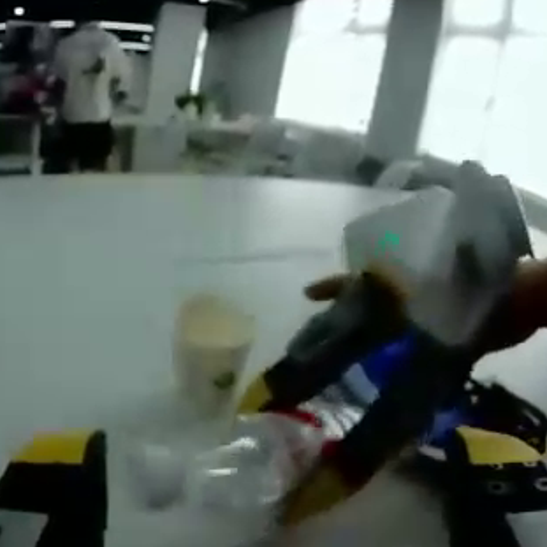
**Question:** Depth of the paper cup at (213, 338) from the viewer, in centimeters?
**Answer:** About 27.1 cm

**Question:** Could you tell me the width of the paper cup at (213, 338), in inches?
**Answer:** About 2.1 in

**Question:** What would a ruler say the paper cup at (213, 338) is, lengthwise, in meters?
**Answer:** About 0.088 m

